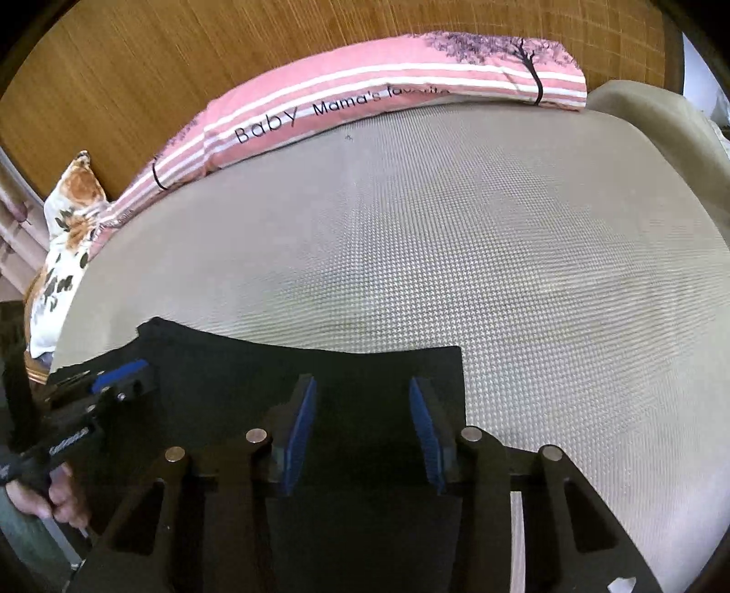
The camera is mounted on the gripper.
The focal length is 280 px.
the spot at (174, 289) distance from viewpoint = 24.2 centimetres
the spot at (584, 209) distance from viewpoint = 16.0 centimetres
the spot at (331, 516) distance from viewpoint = 11.5 centimetres
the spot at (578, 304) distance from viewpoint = 13.3 centimetres
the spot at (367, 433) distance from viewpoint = 13.3 centimetres
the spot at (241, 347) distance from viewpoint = 17.7 centimetres
